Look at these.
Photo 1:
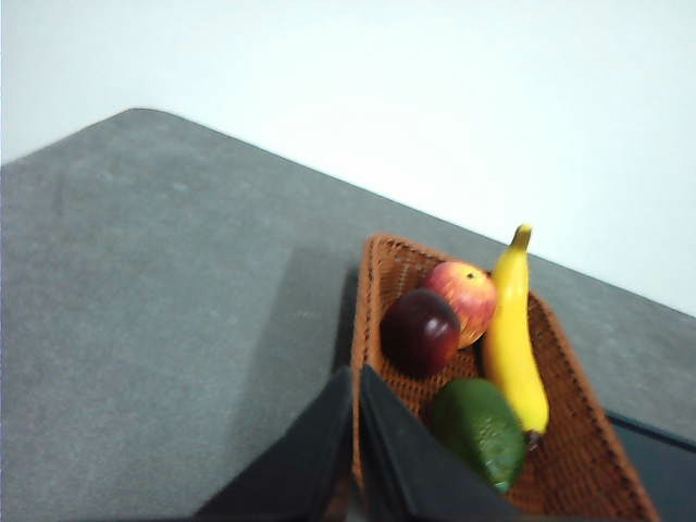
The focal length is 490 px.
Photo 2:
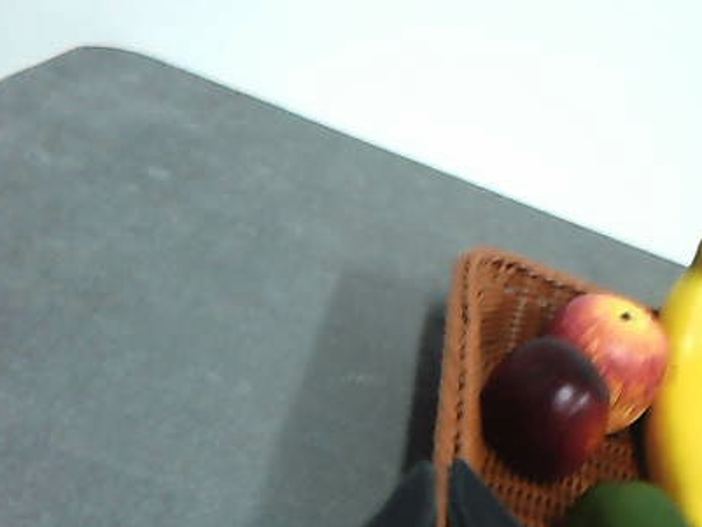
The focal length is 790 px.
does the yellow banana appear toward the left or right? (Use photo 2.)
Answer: right
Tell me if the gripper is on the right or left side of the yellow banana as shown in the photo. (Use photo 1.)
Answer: left
